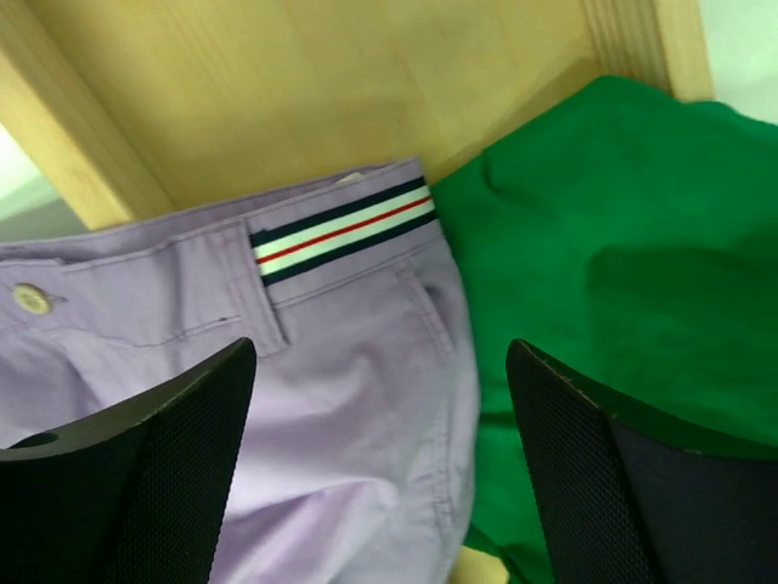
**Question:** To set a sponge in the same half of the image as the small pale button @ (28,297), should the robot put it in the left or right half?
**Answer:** Left.

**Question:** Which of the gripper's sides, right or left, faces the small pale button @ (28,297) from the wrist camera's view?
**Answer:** Left.

